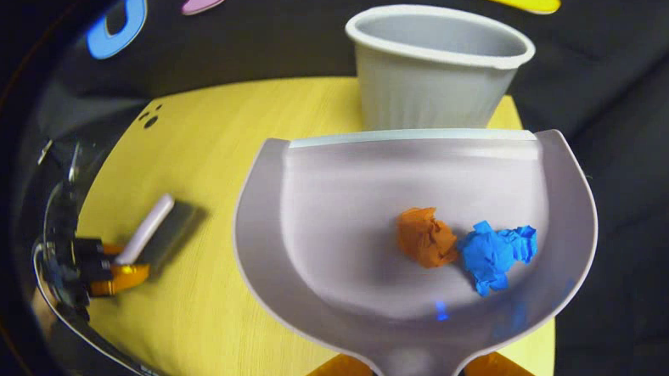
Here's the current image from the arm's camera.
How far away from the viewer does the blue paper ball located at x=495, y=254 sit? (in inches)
4.8 in
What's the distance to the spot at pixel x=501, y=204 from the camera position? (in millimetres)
141 mm
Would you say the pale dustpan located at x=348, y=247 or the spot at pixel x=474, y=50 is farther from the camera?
the spot at pixel x=474, y=50
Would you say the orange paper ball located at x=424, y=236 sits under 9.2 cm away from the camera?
no
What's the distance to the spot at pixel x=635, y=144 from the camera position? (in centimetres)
20.1 cm
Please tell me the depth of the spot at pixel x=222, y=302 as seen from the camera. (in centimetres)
33.1 cm
